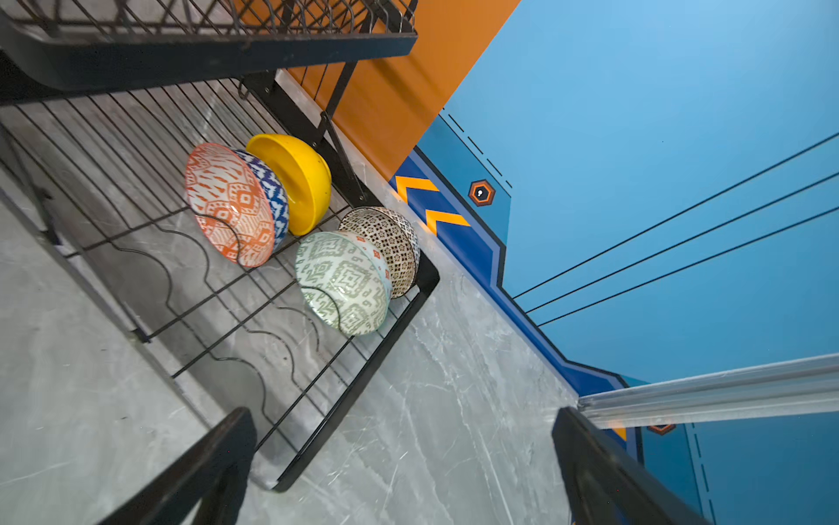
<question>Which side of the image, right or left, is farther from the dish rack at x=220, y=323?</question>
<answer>Right.</answer>
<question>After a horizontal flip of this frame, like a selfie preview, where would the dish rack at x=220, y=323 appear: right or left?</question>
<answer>Right.</answer>
